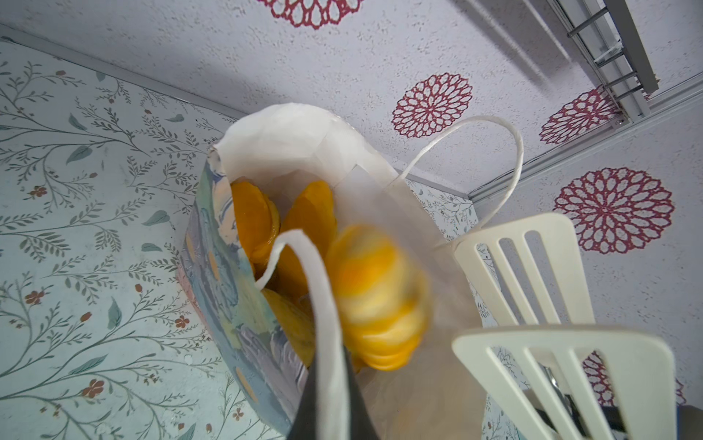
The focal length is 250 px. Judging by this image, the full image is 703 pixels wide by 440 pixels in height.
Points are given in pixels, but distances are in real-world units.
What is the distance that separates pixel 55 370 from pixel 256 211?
0.260 m

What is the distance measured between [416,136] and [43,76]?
0.682m

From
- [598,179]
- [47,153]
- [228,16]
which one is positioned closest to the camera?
[47,153]

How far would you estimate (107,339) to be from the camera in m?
0.268

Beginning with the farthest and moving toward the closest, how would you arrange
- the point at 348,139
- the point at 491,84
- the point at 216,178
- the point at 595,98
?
1. the point at 595,98
2. the point at 491,84
3. the point at 348,139
4. the point at 216,178

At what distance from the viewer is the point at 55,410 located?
0.232 m

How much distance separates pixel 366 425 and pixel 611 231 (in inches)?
35.52

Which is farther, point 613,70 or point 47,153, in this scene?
point 613,70

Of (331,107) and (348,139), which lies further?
(331,107)

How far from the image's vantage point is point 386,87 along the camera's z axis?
49.9 centimetres

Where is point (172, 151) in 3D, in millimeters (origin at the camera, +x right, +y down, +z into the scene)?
(-249, -97, 382)

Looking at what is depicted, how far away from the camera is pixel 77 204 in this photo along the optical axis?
0.980 feet

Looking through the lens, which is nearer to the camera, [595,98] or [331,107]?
[331,107]

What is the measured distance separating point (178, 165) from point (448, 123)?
0.588 meters

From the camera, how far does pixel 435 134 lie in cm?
63.6

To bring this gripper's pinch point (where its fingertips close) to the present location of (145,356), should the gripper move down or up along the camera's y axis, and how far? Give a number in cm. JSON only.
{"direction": "down", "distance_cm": 9.7}

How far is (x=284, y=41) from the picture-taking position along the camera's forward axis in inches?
15.84

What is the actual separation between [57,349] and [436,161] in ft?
2.654

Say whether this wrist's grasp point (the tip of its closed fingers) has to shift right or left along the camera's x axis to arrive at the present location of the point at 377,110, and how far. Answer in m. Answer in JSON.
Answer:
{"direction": "right", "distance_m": 0.100}

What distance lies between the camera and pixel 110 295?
28.3 cm

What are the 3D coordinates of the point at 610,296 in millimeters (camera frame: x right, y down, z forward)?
(694, 183, 611)

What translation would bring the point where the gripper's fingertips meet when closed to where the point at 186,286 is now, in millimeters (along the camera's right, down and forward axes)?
(-172, 25, 196)

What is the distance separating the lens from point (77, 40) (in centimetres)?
36.7

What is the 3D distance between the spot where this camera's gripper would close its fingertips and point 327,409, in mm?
29

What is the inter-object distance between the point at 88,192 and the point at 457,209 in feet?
2.812

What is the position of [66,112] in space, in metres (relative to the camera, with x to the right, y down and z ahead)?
(-0.358, -0.133, 0.329)

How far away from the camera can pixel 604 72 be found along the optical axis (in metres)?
0.476
